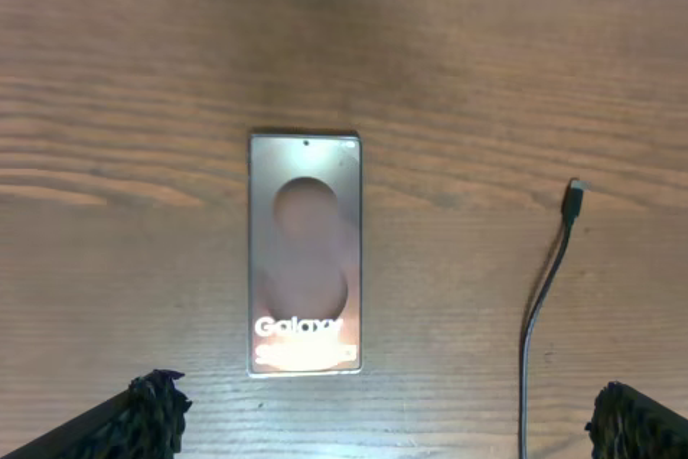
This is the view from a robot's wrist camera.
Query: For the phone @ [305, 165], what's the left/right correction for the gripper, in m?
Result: Probably 0.056 m left.
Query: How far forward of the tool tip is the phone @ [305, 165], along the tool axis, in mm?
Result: 240 mm along the approach axis.
